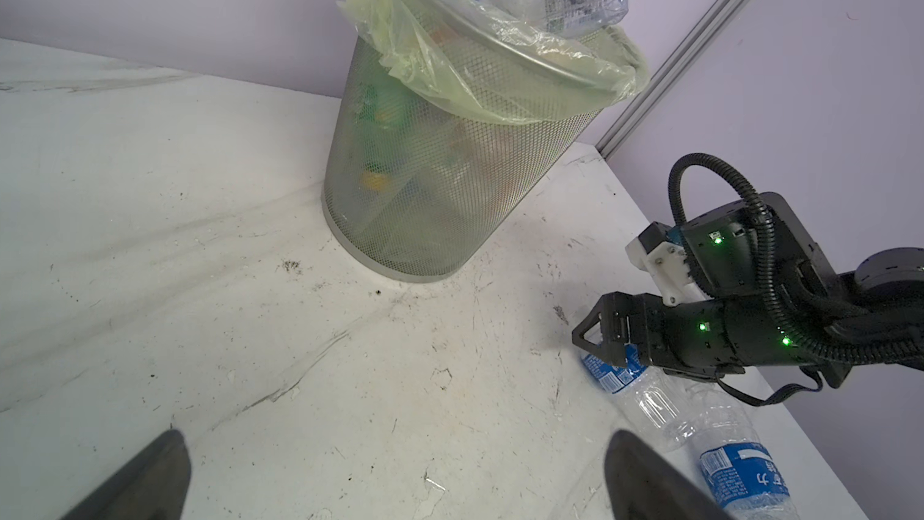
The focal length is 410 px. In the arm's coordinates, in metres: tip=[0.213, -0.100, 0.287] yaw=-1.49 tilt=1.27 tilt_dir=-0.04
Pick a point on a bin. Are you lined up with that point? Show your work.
Bin: at (430, 174)
Going straight down, the gripper lands: below the image
Offset right in the image ~ 0.077 m
Offset up in the image ~ 0.260 m
Image right, in the arm's axes = (cos(yaw), sin(yaw)) = (cos(-1.49), sin(-1.49)) = (0.081, -0.997)
Image up, in the arm's axes = (-sin(yaw), cos(yaw)) = (0.997, 0.081)
Move = offset right * image right + offset up * image up = 0.077 * (0.081, -0.997) + 0.260 * (0.997, 0.081) = (0.265, -0.056) m
New position = tip + move = (0.213, -0.100) + (0.265, -0.056) = (0.478, -0.156) m
Length of the move = sqrt(0.265**2 + (-0.056)**2) = 0.271 m
Lined up (within 0.02 m)? 0.271 >= 0.02, so no
